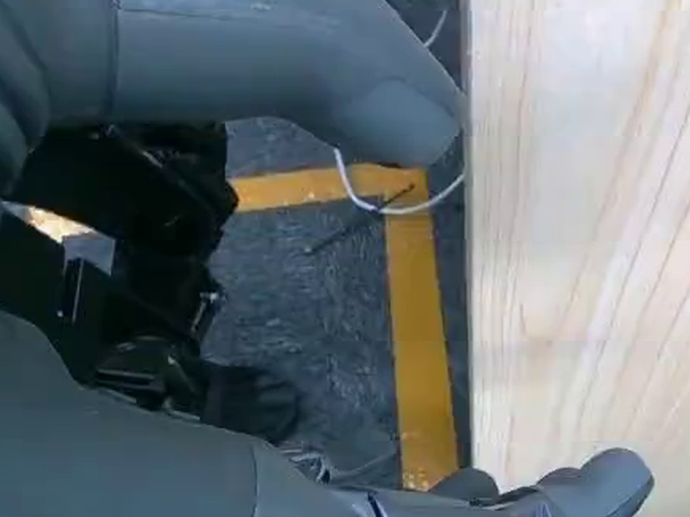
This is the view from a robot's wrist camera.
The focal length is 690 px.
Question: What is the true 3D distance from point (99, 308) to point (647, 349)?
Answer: 0.259 meters

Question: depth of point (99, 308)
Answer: 0.354 meters

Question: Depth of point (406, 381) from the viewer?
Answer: 0.808 meters

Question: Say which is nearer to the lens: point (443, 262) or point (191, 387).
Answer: point (191, 387)

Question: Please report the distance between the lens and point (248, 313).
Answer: 0.886 meters

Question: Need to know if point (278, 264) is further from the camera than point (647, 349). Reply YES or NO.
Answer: YES

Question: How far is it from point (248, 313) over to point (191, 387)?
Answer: 0.514 meters

